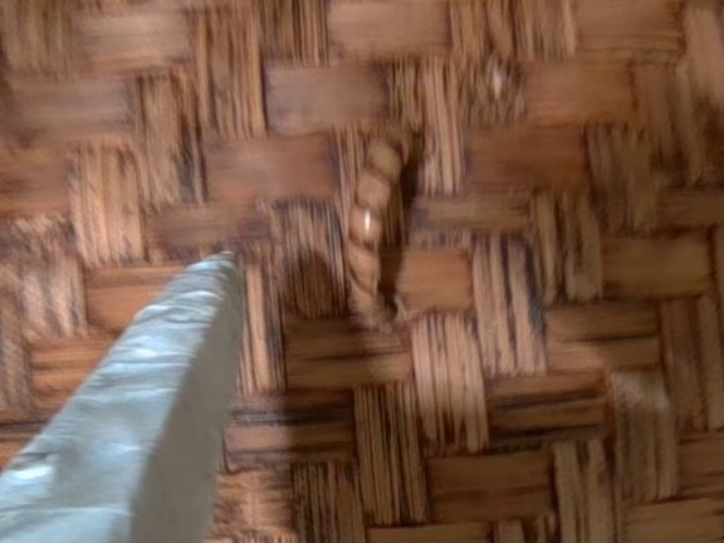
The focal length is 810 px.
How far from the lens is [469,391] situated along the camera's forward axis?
0.156 m

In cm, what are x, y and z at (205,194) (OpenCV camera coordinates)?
(-3.0, -1.5, 16.1)

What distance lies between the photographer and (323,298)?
15.9 cm

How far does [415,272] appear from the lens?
0.519 feet

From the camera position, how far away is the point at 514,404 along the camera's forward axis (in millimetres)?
156

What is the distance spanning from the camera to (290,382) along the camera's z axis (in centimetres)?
15.8

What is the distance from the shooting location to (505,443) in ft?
0.509

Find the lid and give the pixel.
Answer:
[445,466]

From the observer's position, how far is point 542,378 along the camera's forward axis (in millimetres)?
156

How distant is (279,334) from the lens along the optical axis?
159mm

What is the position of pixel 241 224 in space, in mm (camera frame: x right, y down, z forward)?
(-23, -9, 161)
